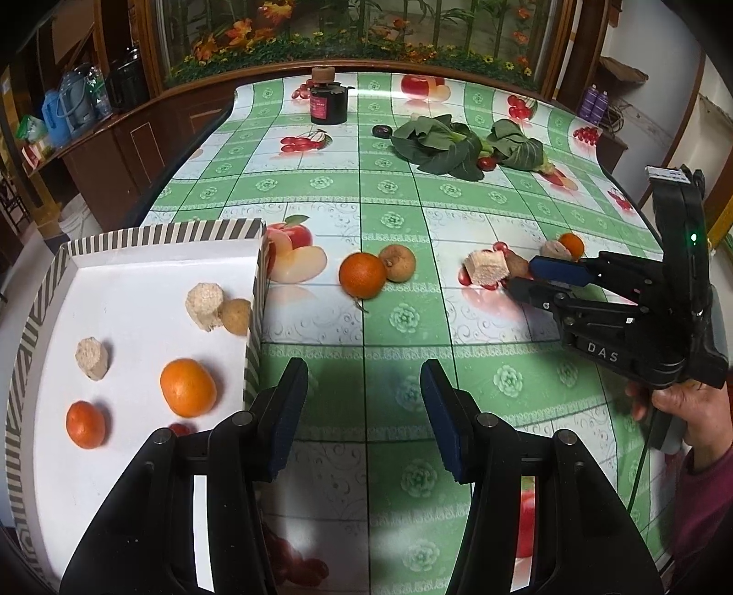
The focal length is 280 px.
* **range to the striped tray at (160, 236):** 0.176 m
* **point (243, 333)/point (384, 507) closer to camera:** Point (384, 507)
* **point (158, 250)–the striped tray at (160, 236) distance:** 0.015 m
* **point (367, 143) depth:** 0.328 m
